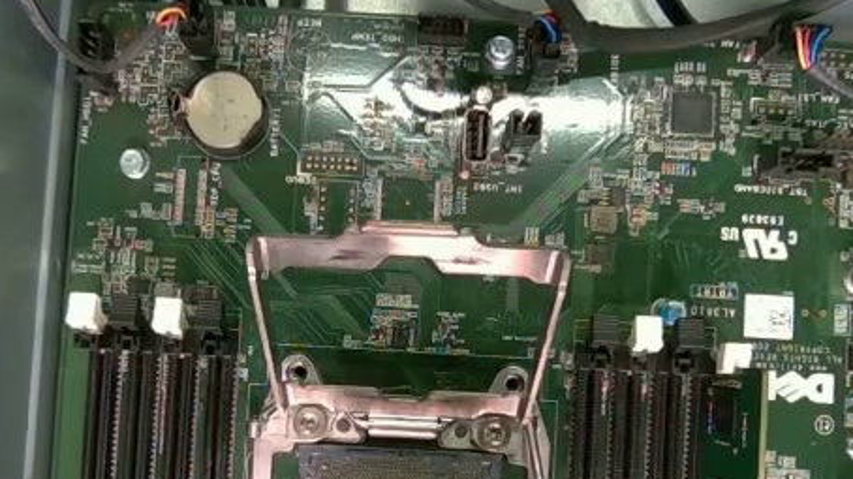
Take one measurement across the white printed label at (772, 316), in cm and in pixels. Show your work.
Real size ~ 1.3 cm
Edge pixels: (744, 316), (793, 316)
Size in the image = 793 - 744 = 49 px
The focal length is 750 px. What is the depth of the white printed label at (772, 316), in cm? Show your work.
Depth = focal length * real size / size in the image = 750 * 1.3 / 49 = 19.9 cm
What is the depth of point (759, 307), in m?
0.194
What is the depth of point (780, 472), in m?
0.193
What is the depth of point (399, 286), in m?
0.194
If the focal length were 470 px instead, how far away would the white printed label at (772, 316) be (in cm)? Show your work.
Depth = focal length * real size / size in the image = 470 * 1.3 / 49 = 12.5 cm
